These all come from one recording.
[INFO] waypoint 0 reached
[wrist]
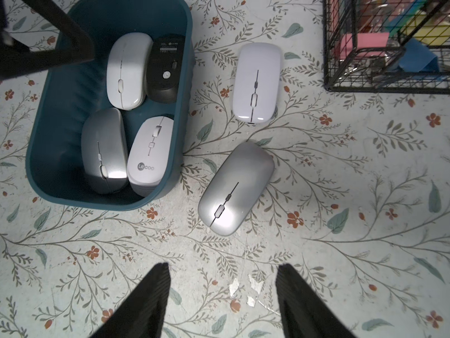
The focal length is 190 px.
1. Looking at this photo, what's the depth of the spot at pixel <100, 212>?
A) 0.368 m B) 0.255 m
B)
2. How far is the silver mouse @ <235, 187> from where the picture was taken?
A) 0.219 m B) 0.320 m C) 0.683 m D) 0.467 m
A)
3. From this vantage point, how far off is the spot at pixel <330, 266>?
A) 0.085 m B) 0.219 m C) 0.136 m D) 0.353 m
B)
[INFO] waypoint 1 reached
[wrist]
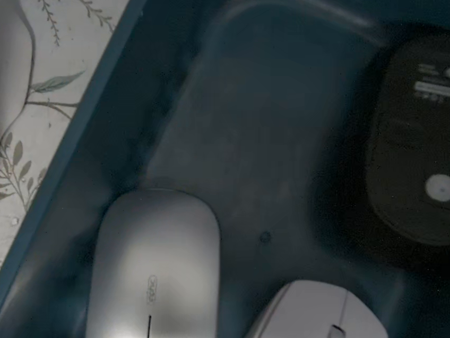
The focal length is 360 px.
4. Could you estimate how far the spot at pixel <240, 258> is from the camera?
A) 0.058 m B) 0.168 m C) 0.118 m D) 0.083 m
B)
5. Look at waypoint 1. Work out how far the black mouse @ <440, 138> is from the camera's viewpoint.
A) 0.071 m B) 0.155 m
B)
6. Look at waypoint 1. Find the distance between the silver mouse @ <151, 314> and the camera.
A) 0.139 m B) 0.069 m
A)
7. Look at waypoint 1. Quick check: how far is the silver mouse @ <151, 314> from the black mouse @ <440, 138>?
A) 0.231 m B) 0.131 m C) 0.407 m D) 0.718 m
B)
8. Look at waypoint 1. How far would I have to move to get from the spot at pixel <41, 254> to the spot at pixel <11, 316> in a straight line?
0.021 m
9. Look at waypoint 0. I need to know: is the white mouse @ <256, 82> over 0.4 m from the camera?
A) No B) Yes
A)
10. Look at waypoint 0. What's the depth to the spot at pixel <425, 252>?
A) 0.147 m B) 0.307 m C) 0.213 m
C)
